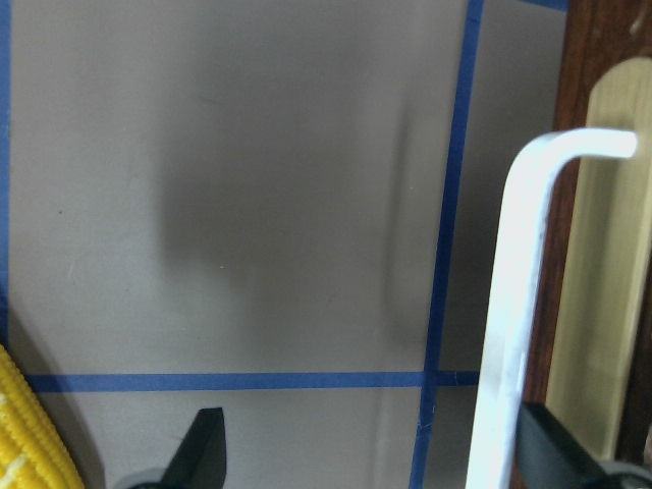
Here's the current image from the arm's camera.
### How far do the fingertips need to slide left or right to match up with the white U-shaped handle?
[a] 45 mm to the left
[b] 45 mm to the right
b

### What's the camera depth reading for the white U-shaped handle?
[a] 79 mm
[b] 209 mm
[c] 129 mm
[d] 339 mm
c

### In the wrist camera, up or down from the end effector centerline, how far is the white U-shaped handle?
[a] 83 mm down
[b] 83 mm up
b

